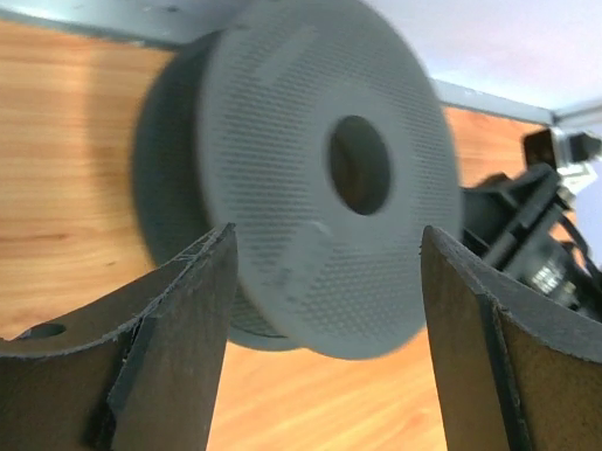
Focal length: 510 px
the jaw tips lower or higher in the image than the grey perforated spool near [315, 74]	lower
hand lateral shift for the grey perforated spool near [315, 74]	left by 0.8 centimeters
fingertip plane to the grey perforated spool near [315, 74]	11.2 centimeters
